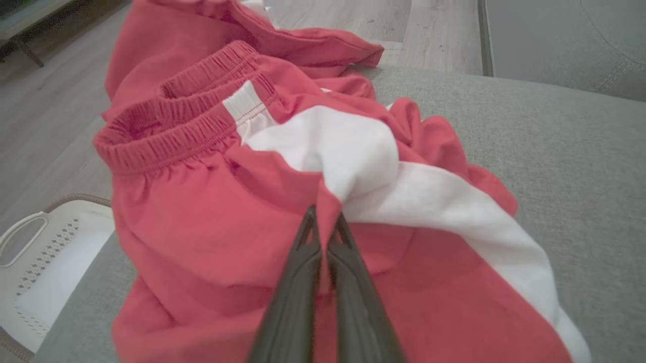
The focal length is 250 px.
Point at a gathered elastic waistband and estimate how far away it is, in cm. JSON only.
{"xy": [192, 112], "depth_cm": 17.2}
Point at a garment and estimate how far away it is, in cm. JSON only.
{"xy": [236, 145], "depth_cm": 15.7}
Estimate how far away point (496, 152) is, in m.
0.183
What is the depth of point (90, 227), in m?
0.442
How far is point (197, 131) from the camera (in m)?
0.160
